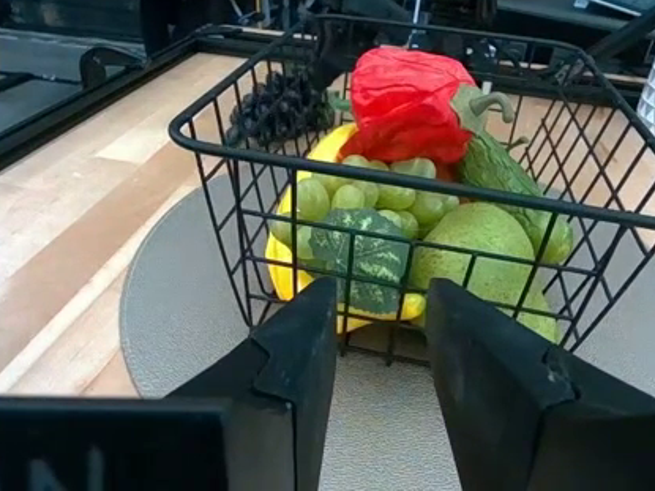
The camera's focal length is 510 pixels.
**Question:** Would telling the robot to swing its gripper leftward in the camera frame send it away from it or toward it, with respect to the cucumber? Format: JSON
**Answer:** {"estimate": "away from it"}

**Question:** Would a small pan to the right move the cucumber closer to the edge of the picture? Format: JSON
**Answer:** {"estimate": "no"}

